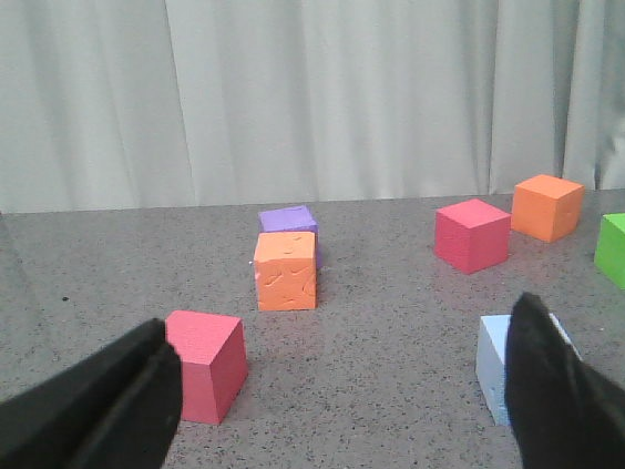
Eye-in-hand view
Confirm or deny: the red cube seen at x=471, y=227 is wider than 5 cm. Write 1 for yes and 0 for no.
1
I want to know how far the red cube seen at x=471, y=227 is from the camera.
Around 595 mm.
